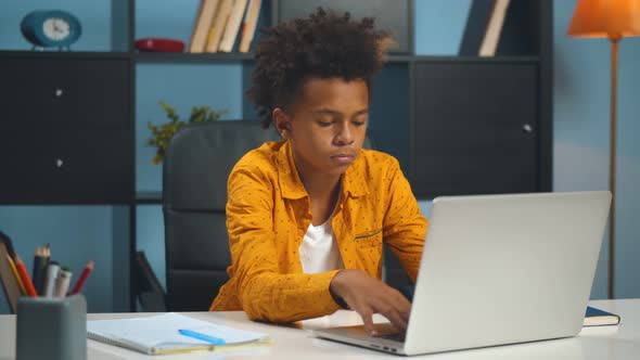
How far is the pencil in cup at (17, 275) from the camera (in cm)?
186.4
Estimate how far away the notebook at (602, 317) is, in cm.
253.9
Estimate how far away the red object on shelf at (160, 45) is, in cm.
408.3
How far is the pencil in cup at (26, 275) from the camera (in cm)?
185.1
